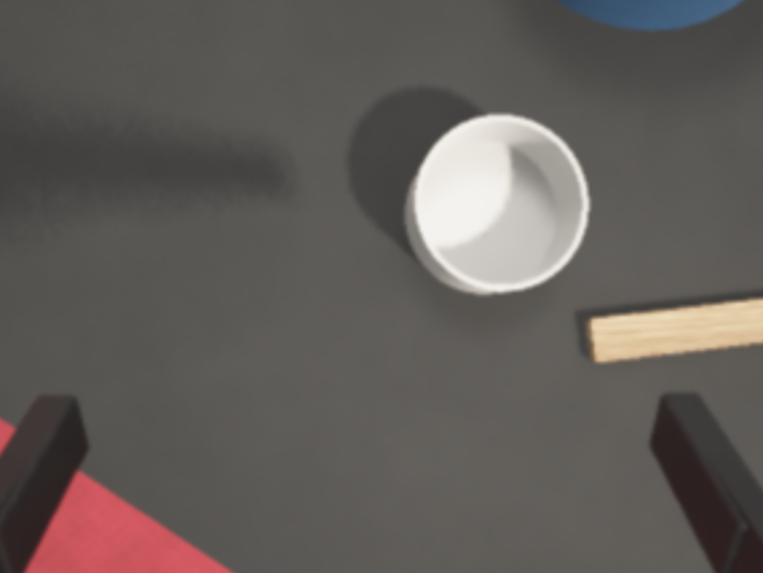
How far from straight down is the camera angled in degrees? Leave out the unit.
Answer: 6
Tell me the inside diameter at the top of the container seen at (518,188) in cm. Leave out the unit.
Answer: 4.7
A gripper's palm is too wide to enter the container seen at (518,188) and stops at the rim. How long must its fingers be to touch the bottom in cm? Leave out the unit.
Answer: 2.2
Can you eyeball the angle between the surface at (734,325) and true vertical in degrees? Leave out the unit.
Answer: 90
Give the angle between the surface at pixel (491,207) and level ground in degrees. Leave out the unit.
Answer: 0
